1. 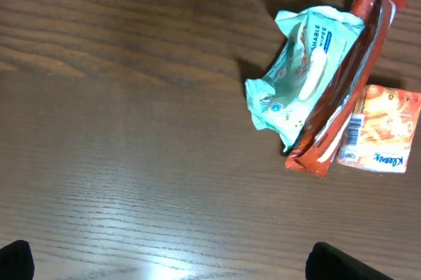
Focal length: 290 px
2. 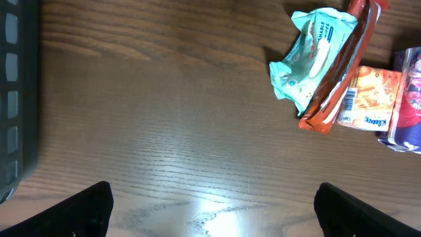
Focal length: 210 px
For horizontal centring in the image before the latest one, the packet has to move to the left.
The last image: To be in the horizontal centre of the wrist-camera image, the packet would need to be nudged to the left.
